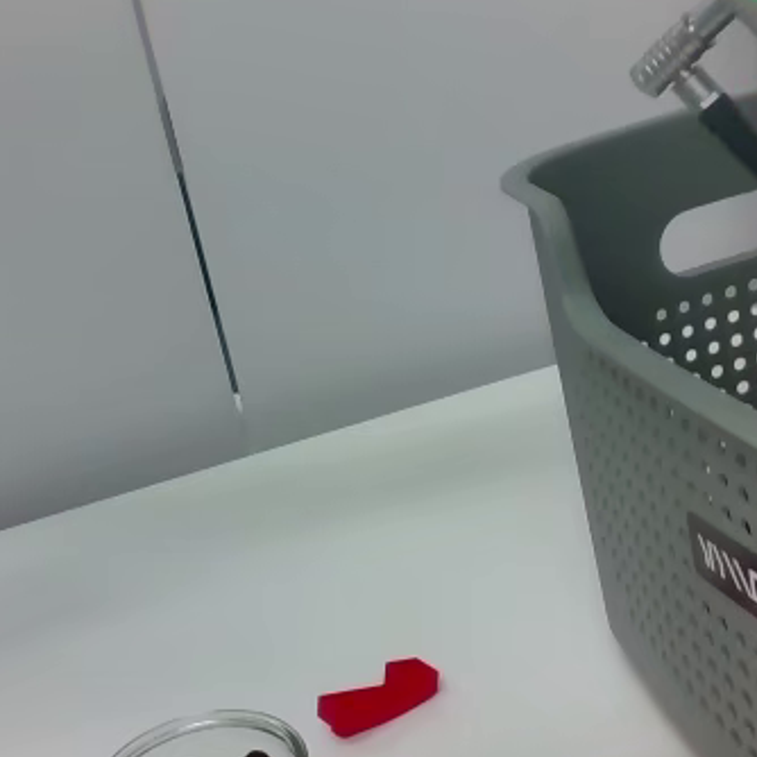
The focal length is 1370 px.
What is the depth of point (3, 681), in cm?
63.2
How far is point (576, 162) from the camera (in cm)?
50.1
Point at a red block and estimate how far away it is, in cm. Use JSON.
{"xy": [381, 696], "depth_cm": 54.3}
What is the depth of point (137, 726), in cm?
57.2
